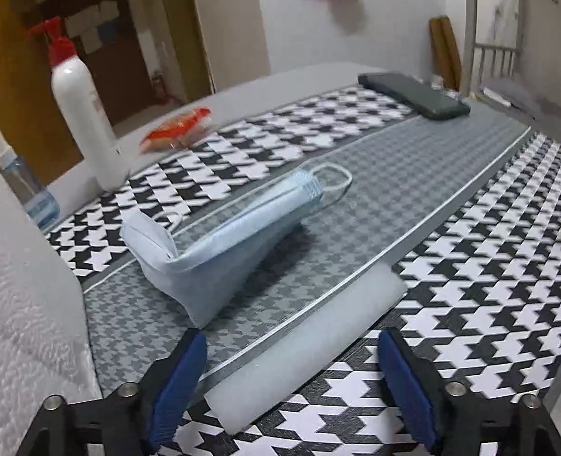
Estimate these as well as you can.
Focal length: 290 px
Determine whether the spot at column 435, row 100 or the spot at column 85, row 387 is closer to the camera. spot at column 85, row 387
Tell me how far into the scene the spot at column 132, row 157 sits, measured from the camera. Use cm. Just the number. 31.2
Next: the spot at column 434, row 270 or the spot at column 343, row 51, which is closer to the camera? spot at column 434, row 270
Estimate how far from the lens the spot at column 432, row 179 is. Use cm. Just the number. 20.2
